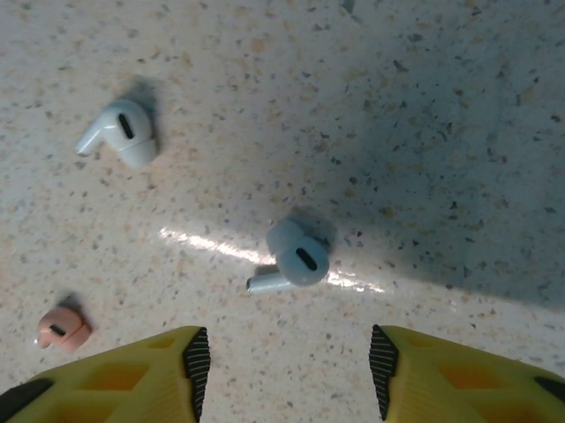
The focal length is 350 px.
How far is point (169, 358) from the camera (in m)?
0.071
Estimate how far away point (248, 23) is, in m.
0.098
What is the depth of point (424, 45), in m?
0.088
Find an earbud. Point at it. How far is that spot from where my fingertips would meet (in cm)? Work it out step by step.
Where the fingertips would meet: at (288, 343), depth ≈ 9.3 cm
Earbud: at (122, 125), depth ≈ 10.5 cm
Forward = object depth − fingertip depth = 10.5 − 9.3 = 1.2 cm
Right of the fingertips ≈ -5.1 cm
Down from the fingertips ≈ -6.2 cm
Total distance = √(forward² + right² + down²) = √(1.2² + (-5.1)² + (-6.2)²) = 8.1 cm
